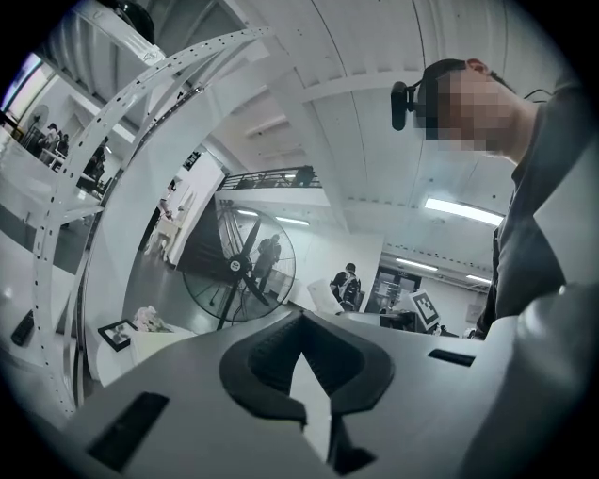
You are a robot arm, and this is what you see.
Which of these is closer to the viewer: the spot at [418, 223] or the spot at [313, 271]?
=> The spot at [418, 223]
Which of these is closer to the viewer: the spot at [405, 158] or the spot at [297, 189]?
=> The spot at [405, 158]
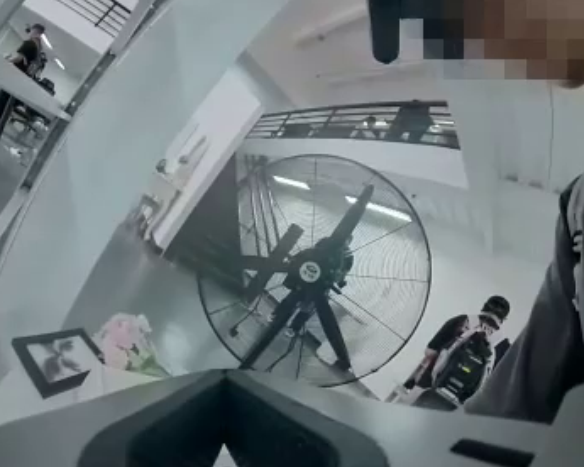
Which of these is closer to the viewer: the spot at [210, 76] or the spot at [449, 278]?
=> The spot at [210, 76]
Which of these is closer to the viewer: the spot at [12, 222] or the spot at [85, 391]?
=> The spot at [85, 391]
